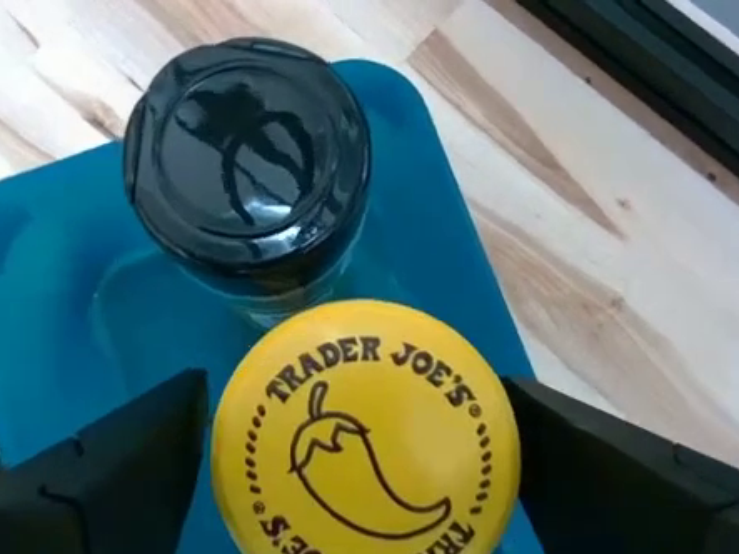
If I push the black-lidded jar at pixel [249, 141] from its left side, will it move away from the centre or toward the centre of the photo?
=> toward the centre
Want the blue tray at pixel [37, 266] closer to the image centre? Push it from which side, right or left?
=> left
If the black-lidded jar at pixel [249, 141] were slid sideways to the nearer side edge of the photo, which edge would it reach, left or right?
=> left
